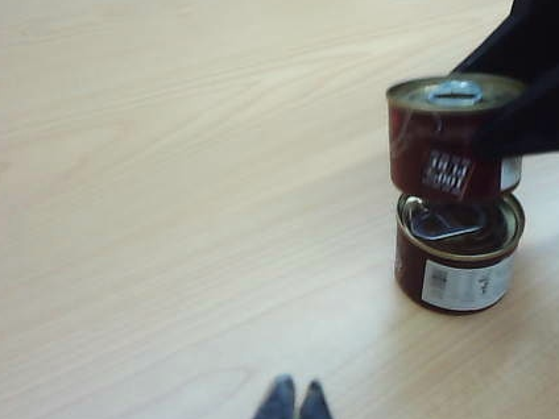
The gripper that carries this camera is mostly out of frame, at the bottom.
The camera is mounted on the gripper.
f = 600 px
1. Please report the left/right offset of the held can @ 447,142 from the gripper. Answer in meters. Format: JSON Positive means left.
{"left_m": -0.041}
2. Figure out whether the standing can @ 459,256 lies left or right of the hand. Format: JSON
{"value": "right"}
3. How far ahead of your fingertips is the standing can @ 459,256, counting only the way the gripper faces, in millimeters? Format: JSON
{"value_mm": 128}
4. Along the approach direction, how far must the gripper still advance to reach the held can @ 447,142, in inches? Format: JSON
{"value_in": 5.2}
